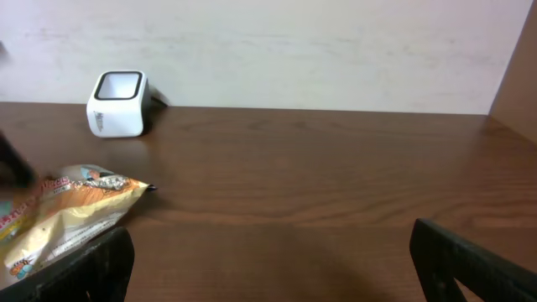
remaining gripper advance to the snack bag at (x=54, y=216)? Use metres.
0.139 m
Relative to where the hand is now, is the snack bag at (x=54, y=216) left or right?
Left
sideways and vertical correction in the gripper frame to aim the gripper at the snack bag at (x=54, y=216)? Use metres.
Left 0.207 m, down 0.098 m
